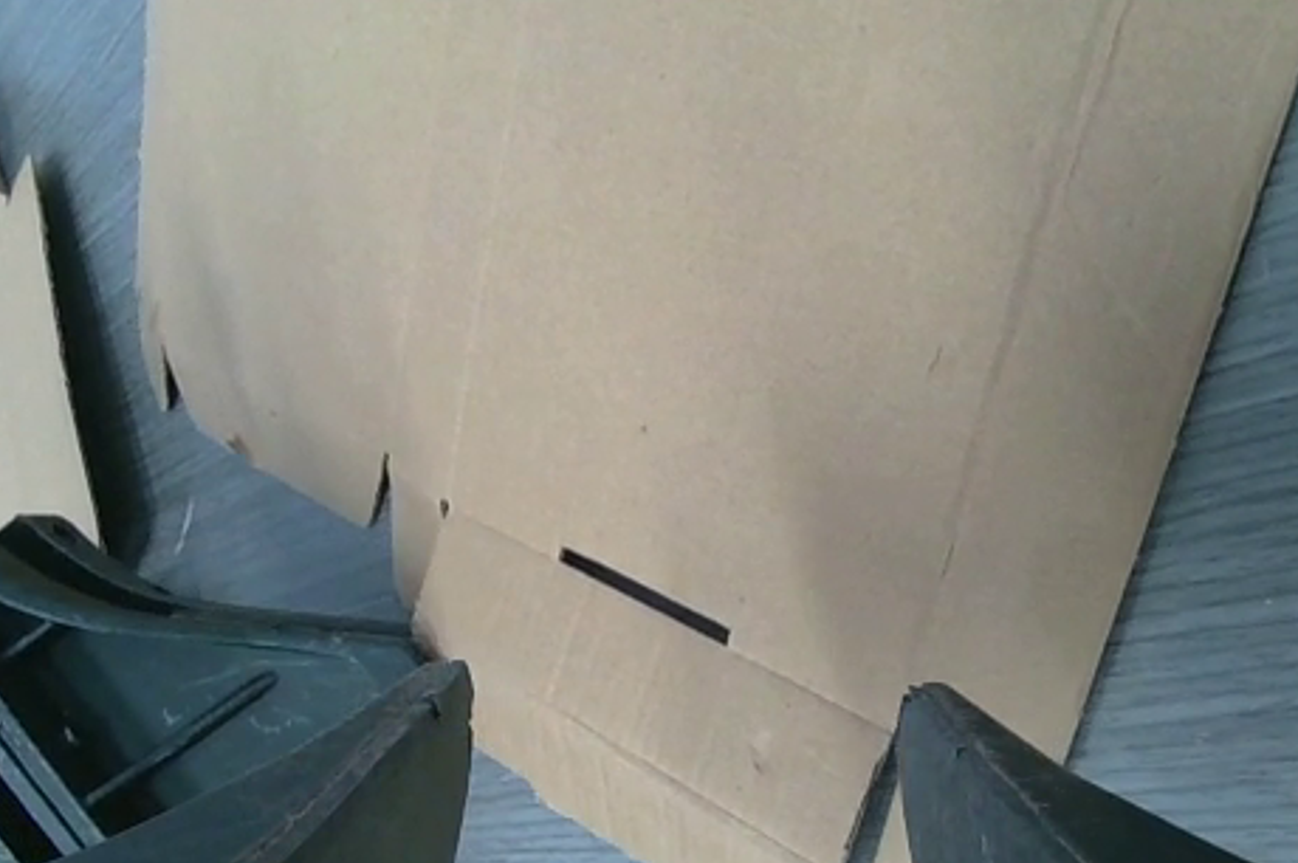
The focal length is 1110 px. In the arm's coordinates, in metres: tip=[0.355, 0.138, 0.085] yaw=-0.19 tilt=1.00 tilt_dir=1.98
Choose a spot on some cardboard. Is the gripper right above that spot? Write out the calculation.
Cardboard: at (743, 258)
Going straight down, the gripper lands at: (932, 638)
Offset right in the image: about -0.042 m
Offset up in the image: about 0.070 m
Image right, in the arm's axes = (cos(yaw), sin(yaw)) = (cos(-0.19), sin(-0.19)) = (0.982, -0.189)
Image up, in the arm's axes = (-sin(yaw), cos(yaw)) = (0.189, 0.982)
Move = offset right * image right + offset up * image up = -0.042 * (0.982, -0.189) + 0.070 * (0.189, 0.982) = (-0.028, 0.077) m
Goal = tip + move = (0.355, 0.138) + (-0.028, 0.077) = (0.327, 0.215) m
Length of the move = sqrt((-0.028)^2 + 0.077^2) = 0.082 m
Lined up (within 0.02 m)? 0.082 >= 0.02, so no
